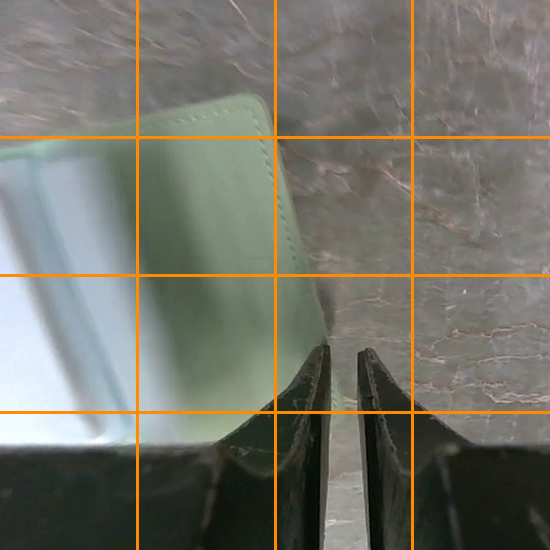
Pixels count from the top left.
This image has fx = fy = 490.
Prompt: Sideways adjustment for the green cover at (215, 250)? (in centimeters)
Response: left by 4.3 centimeters

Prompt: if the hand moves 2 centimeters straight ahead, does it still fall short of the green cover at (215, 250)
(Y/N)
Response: Y

